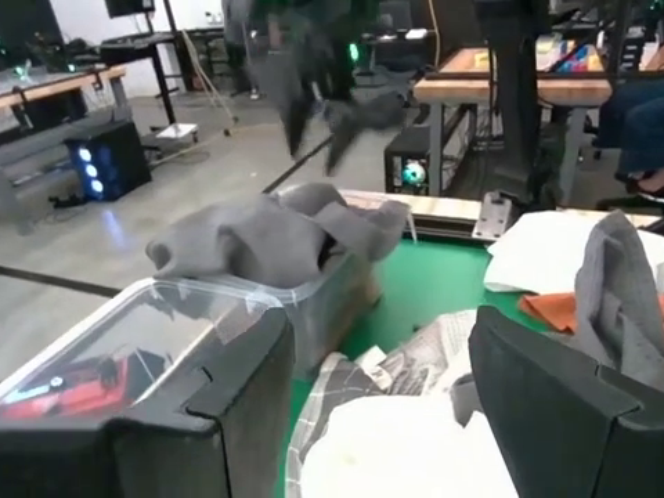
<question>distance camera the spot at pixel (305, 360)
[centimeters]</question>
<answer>50.6 cm</answer>
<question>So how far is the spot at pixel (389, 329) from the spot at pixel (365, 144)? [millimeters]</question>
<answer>3428 mm</answer>
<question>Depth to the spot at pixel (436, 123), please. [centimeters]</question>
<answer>219.0 cm</answer>
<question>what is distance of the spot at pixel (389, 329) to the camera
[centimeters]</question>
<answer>61.5 cm</answer>
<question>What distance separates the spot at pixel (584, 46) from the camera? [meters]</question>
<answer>2.263 m</answer>
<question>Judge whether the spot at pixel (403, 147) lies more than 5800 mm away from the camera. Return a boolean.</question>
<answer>false</answer>
